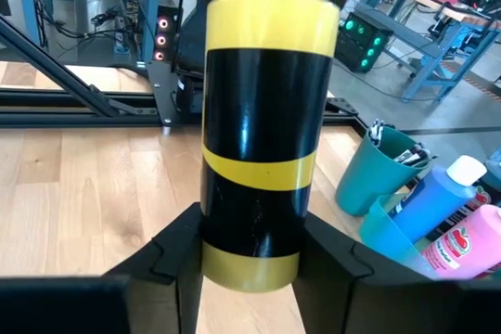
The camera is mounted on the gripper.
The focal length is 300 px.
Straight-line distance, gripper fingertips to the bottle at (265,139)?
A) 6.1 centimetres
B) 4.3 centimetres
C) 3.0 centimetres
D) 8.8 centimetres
B) 4.3 centimetres
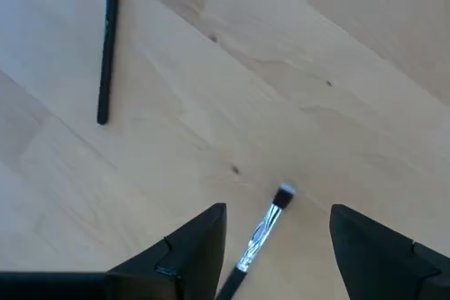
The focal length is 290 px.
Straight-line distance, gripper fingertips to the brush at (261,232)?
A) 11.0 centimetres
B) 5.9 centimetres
B) 5.9 centimetres
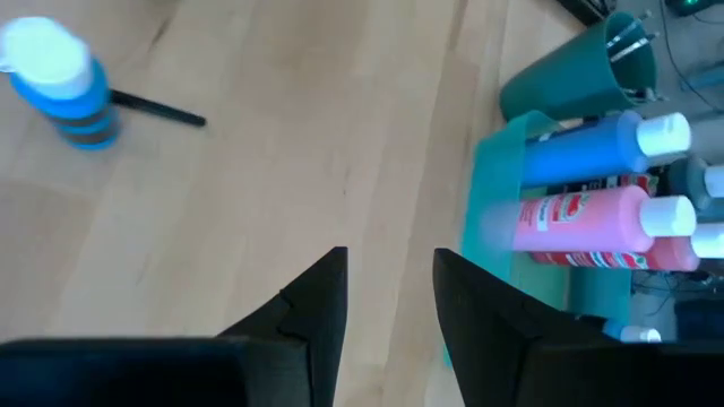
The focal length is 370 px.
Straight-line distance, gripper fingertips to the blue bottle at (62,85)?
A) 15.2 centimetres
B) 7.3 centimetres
A) 15.2 centimetres
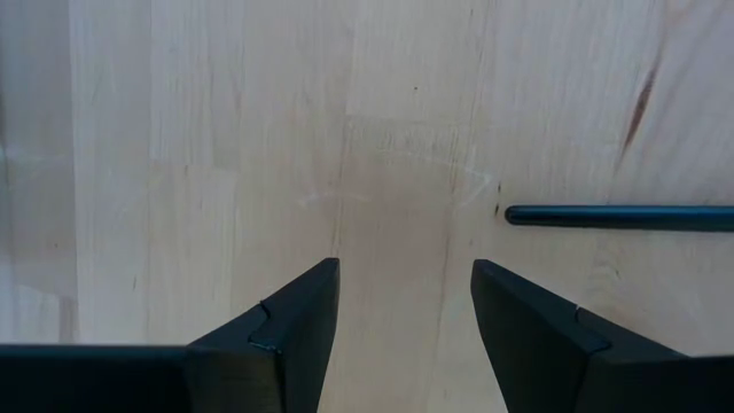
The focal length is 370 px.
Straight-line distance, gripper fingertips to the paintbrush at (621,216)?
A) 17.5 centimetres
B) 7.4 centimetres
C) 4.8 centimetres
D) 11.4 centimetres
B) 7.4 centimetres
